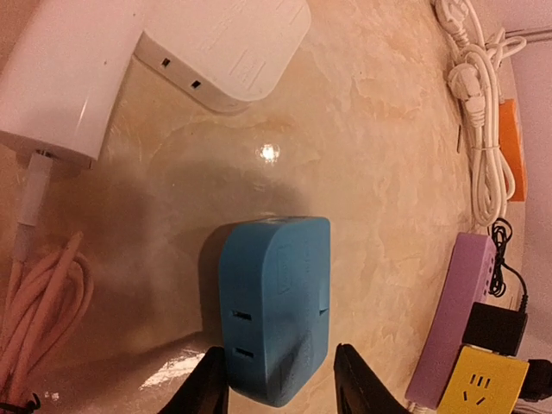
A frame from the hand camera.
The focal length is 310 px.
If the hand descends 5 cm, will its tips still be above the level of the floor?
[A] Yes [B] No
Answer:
[B] No
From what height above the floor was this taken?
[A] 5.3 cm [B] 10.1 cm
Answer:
[B] 10.1 cm
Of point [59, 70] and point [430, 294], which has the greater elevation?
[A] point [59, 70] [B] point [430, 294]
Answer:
[A] point [59, 70]
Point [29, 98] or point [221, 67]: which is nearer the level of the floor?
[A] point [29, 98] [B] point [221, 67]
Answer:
[B] point [221, 67]
